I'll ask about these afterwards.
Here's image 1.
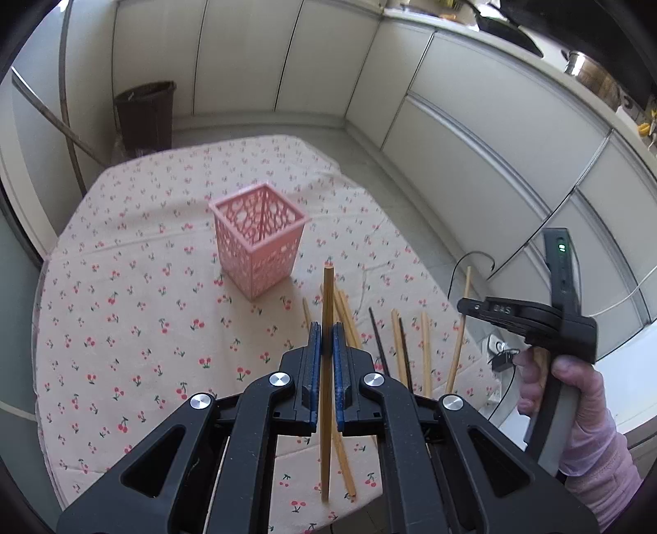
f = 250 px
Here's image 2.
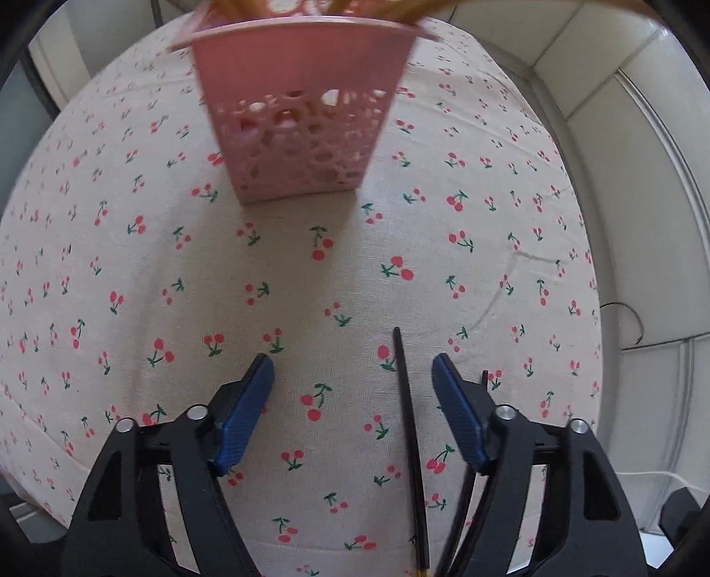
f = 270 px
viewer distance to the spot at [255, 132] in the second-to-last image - 1067 millimetres
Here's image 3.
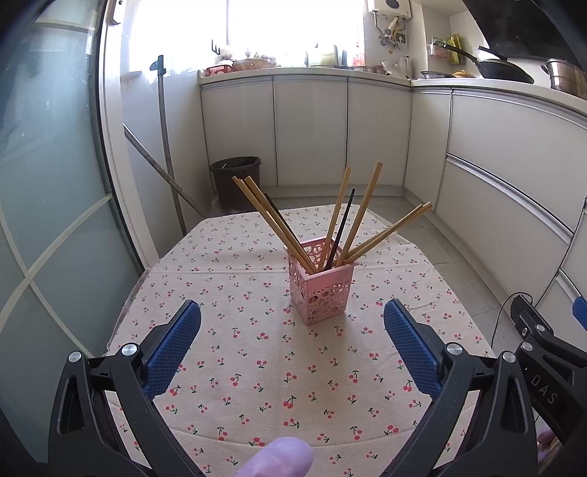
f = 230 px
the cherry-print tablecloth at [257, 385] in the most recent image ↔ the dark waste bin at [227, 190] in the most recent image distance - 934 millimetres
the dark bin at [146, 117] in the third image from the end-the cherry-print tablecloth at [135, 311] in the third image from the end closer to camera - the cherry-print tablecloth
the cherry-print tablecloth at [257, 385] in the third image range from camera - 240 millimetres
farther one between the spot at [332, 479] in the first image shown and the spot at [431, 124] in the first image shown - the spot at [431, 124] in the first image shown
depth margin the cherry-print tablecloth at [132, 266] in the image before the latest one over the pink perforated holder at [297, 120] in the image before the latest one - 28 millimetres
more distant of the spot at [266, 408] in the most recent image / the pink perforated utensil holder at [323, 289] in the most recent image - the pink perforated utensil holder at [323, 289] in the most recent image
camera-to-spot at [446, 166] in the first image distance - 782 millimetres
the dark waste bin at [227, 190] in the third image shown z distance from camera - 1032 millimetres
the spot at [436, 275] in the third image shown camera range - 394 millimetres
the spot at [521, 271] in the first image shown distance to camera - 598 millimetres
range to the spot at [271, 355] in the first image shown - 260 millimetres
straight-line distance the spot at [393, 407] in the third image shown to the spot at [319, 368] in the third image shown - 113 millimetres
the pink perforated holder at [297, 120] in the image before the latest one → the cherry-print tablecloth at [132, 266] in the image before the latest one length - 117 millimetres
